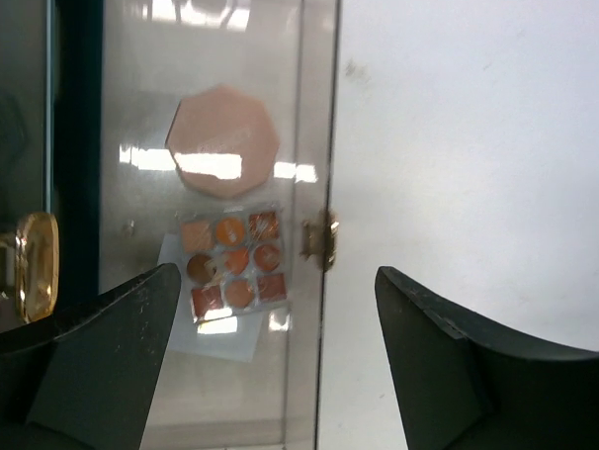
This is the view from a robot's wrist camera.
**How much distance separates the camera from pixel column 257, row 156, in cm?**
It's 27.3cm away.

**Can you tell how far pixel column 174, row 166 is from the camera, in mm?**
The depth is 261mm.

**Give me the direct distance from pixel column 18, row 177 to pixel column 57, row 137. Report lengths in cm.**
It's about 3.5cm.

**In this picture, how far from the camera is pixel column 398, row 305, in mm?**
The camera is 120mm from pixel column 398, row 305.

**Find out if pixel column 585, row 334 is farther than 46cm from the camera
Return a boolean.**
False

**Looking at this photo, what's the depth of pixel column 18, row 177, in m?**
Estimated at 0.238m.

